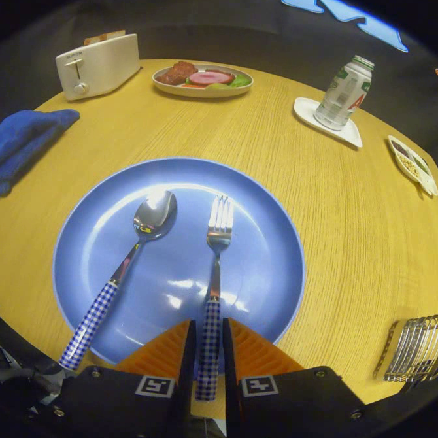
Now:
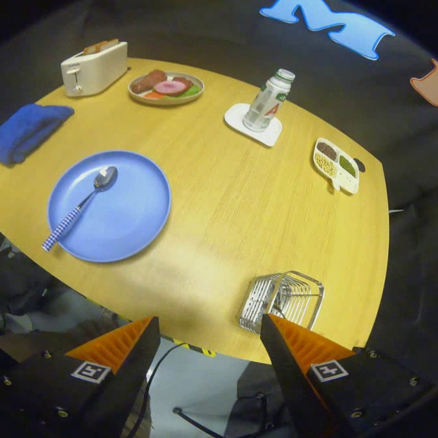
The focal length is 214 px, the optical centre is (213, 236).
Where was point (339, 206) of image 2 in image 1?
[431, 213]
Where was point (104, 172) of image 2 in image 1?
[155, 203]
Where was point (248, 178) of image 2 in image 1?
[359, 192]
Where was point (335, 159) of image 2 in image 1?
[410, 158]
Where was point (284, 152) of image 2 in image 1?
[370, 154]
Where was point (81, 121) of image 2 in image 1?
[92, 126]
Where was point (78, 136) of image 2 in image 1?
[92, 146]
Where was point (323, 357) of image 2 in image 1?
on the gripper
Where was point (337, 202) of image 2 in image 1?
[428, 208]
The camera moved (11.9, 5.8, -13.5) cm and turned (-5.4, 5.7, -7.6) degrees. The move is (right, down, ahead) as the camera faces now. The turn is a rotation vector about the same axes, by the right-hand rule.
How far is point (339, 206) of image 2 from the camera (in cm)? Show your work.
Same point in image 1: (431, 213)
Lens distortion: too large to triangulate
Estimated depth ≈ 41.7 cm
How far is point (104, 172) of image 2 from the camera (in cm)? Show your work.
Same point in image 1: (155, 203)
Lens distortion: too large to triangulate
Estimated depth ≈ 31.0 cm
